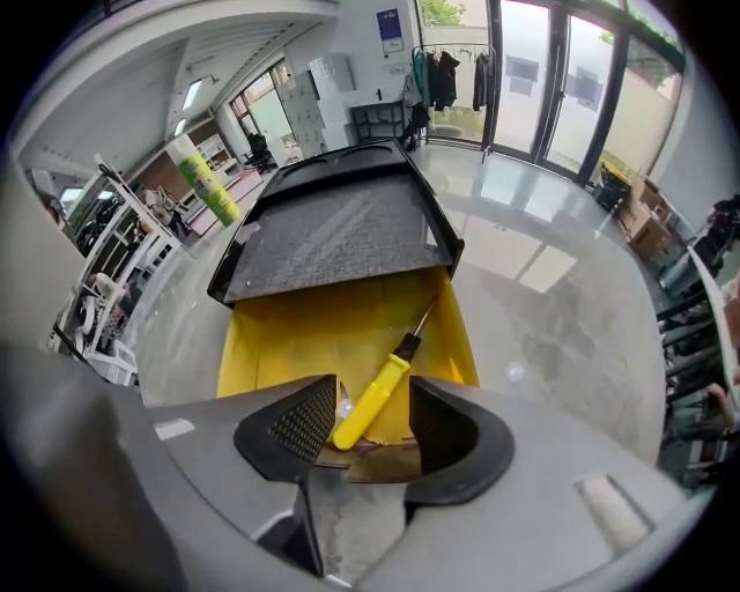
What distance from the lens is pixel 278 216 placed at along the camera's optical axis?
7.38 inches

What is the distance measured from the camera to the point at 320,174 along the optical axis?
19.7 centimetres

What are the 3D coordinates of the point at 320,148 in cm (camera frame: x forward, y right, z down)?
(268.3, -96.2, -271.0)

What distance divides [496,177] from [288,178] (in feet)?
7.700

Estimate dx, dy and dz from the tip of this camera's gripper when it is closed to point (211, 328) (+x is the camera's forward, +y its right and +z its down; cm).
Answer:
(9.2, -22.7, 0.0)

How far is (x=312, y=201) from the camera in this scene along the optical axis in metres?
0.189

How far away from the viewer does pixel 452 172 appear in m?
1.678

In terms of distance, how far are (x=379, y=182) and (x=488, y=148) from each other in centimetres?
285.7

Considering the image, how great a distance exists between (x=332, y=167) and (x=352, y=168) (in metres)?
0.035

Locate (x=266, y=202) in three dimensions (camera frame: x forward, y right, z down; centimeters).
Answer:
(20.1, -14.2, -12.1)

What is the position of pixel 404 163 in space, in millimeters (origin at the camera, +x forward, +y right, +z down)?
(177, 38, -151)

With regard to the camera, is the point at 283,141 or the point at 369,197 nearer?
the point at 369,197

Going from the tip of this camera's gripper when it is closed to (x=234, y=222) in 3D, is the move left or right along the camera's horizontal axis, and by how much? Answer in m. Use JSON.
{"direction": "left", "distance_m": 0.344}

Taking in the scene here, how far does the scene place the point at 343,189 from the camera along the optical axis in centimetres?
19.0

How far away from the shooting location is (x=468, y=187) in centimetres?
148.2

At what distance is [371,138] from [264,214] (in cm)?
333.7

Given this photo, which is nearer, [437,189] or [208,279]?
[208,279]

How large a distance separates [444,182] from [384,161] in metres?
1.874

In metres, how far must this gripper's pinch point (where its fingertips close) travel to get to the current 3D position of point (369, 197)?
0.167

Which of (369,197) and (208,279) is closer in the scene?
(369,197)

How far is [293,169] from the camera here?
0.765 feet

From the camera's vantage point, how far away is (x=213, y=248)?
0.322 metres

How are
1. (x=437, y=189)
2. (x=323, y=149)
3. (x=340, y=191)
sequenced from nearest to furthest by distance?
1. (x=340, y=191)
2. (x=437, y=189)
3. (x=323, y=149)

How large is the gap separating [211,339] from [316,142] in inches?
151.14

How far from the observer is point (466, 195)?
1414 millimetres

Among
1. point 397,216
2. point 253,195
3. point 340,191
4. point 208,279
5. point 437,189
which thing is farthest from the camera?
point 437,189
